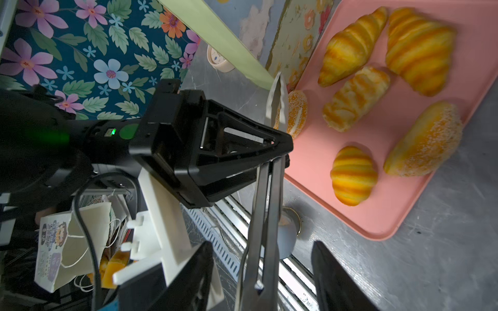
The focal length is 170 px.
Question: To get the small seeded bun near (296,113) onto the pink tray near (391,213), is the required image direction down or up?
[a] down
[b] up
Answer: [a]

Question: Please state whether the small seeded bun near (296,113) is down or up from the ridged roll in the image frame.
[a] down
[b] up
Answer: [b]

Question: To place the small seeded bun near (296,113) at the big seeded bun near (426,140), which direction across the image would it travel, left or right?
[a] left
[b] right
Answer: [b]

Question: Would a robot that picked up the small seeded bun near (296,113) and carried it to the big seeded bun near (426,140) need to move it farther from the camera or closer to the camera?
[a] closer
[b] farther
Answer: [a]

